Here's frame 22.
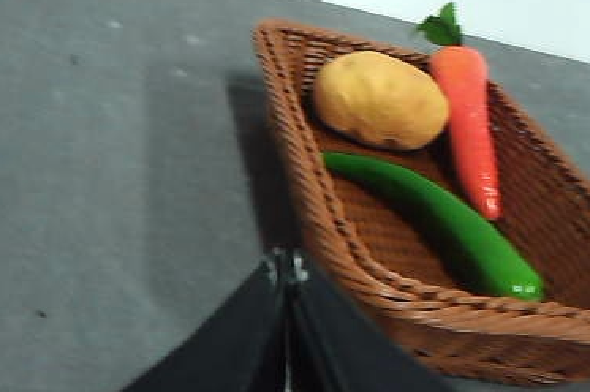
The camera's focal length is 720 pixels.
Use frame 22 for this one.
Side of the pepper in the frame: right.
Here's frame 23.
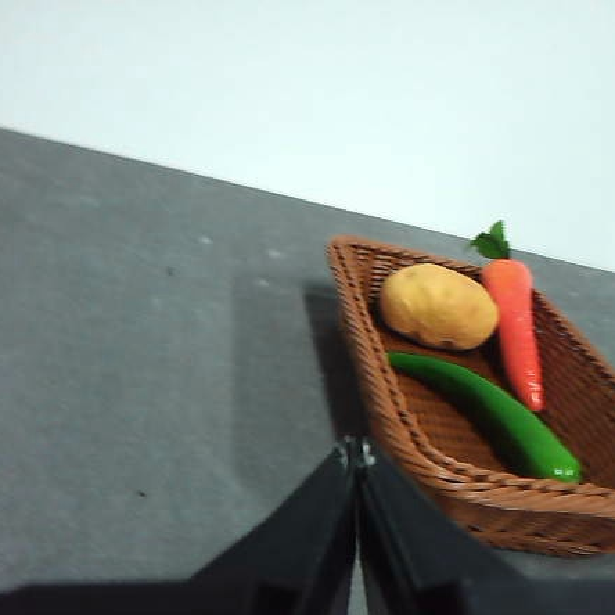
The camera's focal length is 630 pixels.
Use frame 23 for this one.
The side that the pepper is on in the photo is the right.
